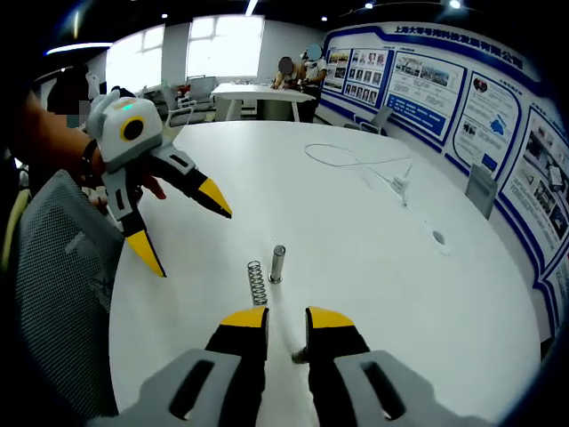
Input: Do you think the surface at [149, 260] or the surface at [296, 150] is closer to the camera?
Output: the surface at [149, 260]
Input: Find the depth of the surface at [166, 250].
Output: 22 cm
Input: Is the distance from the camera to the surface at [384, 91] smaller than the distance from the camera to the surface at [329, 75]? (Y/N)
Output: Y
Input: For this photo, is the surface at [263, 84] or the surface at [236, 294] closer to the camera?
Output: the surface at [236, 294]
